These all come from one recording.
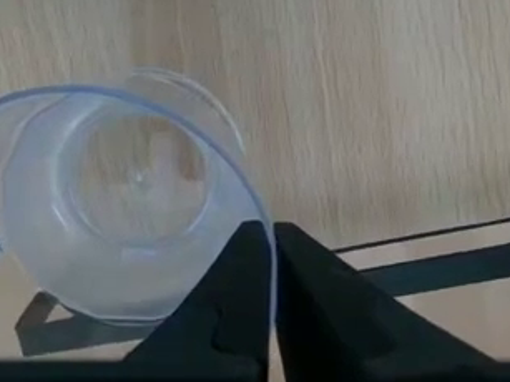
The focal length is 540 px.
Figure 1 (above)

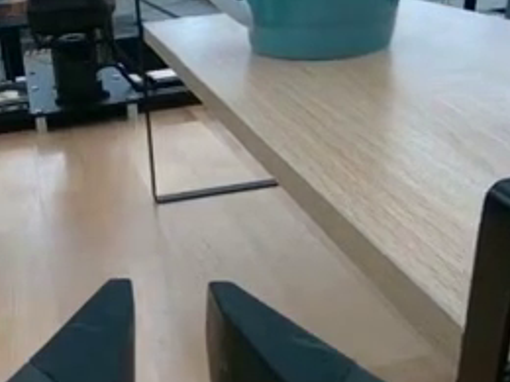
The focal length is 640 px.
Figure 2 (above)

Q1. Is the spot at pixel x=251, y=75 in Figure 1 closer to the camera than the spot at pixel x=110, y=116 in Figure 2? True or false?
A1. true

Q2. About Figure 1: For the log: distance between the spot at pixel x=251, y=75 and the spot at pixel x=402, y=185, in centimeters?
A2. 6.4

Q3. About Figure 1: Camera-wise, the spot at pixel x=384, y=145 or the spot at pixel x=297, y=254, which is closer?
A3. spot at pixel x=297, y=254

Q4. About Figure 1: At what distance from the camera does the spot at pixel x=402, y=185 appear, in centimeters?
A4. 19.0

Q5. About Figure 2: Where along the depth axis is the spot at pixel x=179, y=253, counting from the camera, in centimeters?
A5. 45.3

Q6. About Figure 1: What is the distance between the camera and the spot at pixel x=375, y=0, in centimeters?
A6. 17.2

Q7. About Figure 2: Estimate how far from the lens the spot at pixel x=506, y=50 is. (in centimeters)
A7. 34.3

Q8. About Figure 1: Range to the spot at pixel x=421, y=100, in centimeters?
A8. 18.2

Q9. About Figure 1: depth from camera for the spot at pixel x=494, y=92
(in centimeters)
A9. 18.4

